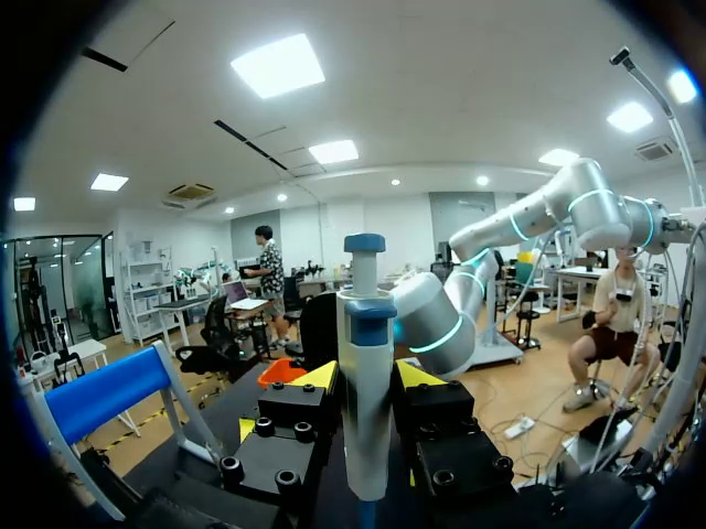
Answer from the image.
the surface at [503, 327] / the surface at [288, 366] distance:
9.6 ft
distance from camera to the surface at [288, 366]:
2.1 ft
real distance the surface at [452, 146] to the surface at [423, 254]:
9.0 ft
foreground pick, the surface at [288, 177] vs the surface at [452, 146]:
the surface at [452, 146]
